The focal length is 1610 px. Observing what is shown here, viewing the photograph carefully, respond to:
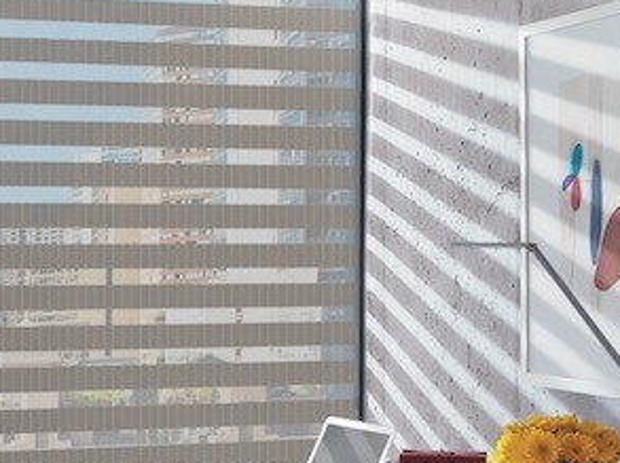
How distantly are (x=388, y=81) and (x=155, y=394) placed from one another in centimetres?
127

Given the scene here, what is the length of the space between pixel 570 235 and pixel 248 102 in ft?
5.35

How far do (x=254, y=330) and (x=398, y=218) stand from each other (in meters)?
0.61

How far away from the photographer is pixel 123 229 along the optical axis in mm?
5195

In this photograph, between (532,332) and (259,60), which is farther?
(259,60)

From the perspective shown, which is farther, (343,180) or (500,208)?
(343,180)

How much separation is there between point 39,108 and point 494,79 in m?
1.48

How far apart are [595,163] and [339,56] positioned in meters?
1.73

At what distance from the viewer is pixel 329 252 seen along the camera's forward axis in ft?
17.8

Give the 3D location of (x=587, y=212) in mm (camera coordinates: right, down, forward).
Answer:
(674, -46, 3937)

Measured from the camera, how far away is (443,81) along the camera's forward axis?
16.0 ft

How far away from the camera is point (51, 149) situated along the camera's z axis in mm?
5120

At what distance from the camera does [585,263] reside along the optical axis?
3.94 m

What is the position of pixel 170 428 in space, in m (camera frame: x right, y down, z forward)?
(-0.45, 0.64, 5.22)

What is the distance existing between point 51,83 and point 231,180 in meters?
0.66

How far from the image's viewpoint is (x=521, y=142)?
14.1 feet

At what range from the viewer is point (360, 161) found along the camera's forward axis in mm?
5483

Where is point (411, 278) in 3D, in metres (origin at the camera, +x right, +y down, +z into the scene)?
(0.32, 0.15, 5.07)

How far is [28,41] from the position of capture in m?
5.10

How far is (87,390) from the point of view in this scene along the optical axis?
5.14 meters
